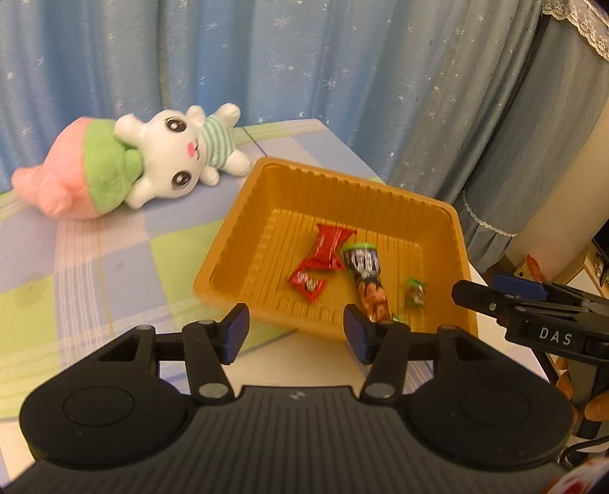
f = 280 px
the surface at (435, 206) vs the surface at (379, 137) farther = the surface at (379, 137)
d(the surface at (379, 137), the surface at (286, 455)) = 89.0 centimeters
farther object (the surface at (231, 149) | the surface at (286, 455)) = the surface at (231, 149)
